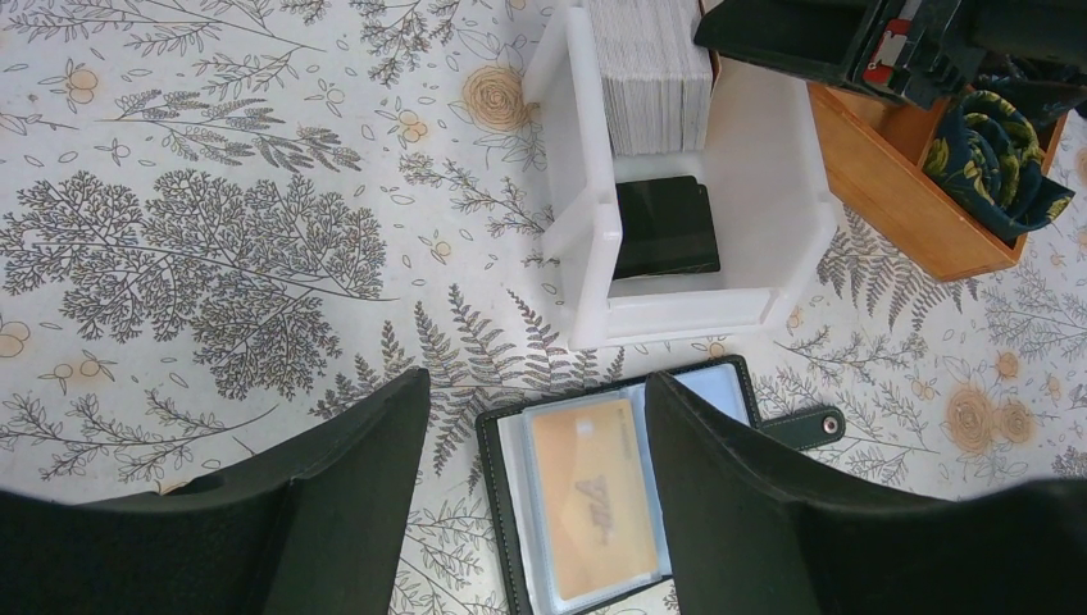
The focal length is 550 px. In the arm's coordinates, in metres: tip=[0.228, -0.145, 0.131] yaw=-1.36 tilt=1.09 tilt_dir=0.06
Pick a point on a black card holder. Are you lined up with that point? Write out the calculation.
Black card holder: at (801, 429)
Going straight down, the gripper lands at: (466, 400)
Error right in the image ≈ 0.194 m
Error up in the image ≈ -0.013 m
Image right, in the arm's axes = (cos(yaw), sin(yaw)) = (cos(-1.36), sin(-1.36)) = (0.209, -0.978)
Image up, in the arm's axes = (-sin(yaw), cos(yaw)) = (0.978, 0.209)
Move = error right × image right + error up × image up = 0.194 × (0.209, -0.978) + (-0.013) × (0.978, 0.209) = (0.028, -0.192) m
New position = tip + move = (0.228, -0.145) + (0.028, -0.192) = (0.256, -0.337) m
Distance to move = √(0.028² + (-0.192)²) = 0.194 m
Lined up (within 0.02 m)? 0.194 ≥ 0.02, so no
